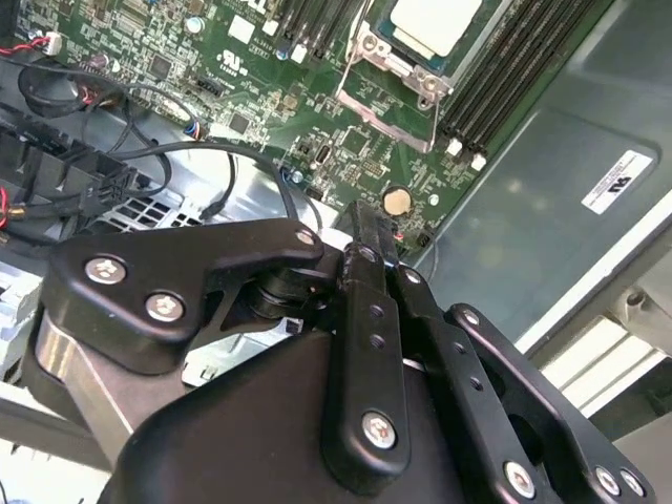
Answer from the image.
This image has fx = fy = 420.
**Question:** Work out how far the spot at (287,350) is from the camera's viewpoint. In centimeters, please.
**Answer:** ~8.0 centimeters

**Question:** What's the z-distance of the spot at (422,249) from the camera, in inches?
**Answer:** ~12.8 inches

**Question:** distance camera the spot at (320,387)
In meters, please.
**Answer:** ~0.075 meters

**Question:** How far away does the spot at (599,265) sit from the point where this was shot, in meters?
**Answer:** ~0.163 meters

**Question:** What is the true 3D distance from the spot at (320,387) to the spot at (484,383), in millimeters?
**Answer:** ~36 millimeters

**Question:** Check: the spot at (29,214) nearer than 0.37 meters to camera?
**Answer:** yes

